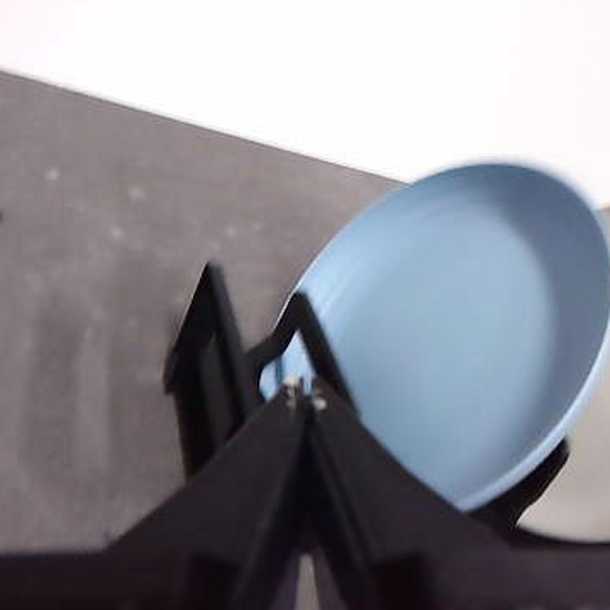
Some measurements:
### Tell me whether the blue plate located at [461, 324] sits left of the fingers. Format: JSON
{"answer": false}

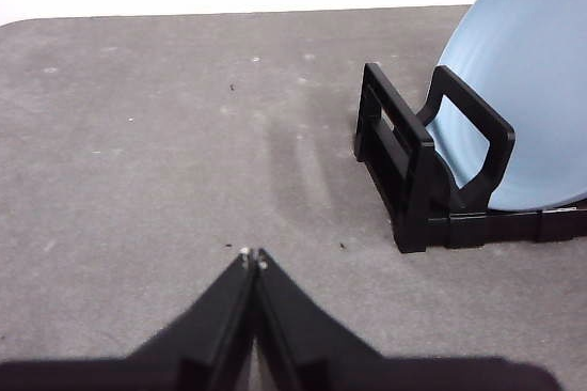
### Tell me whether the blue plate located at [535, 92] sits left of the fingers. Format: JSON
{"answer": false}

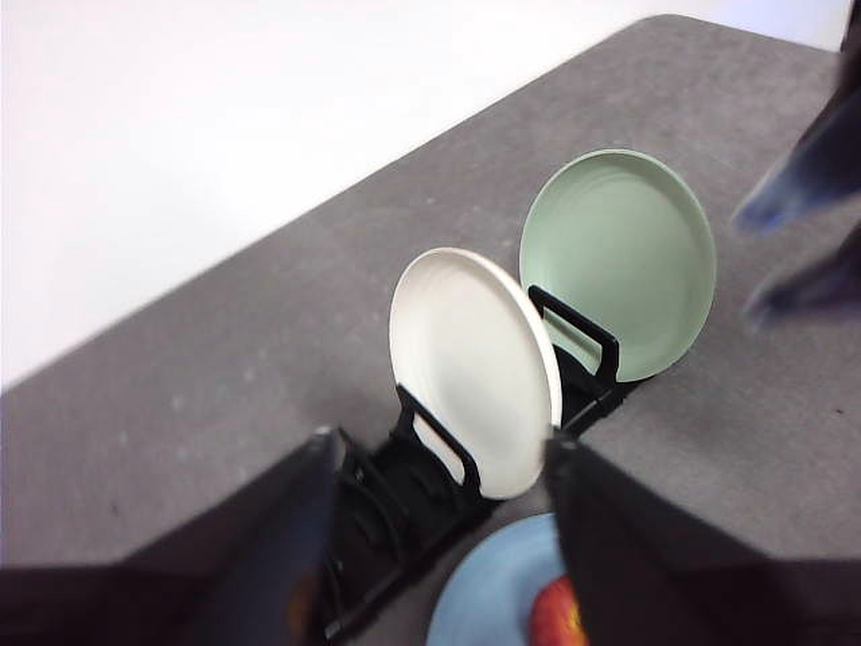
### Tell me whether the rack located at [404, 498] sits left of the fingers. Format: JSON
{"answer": true}

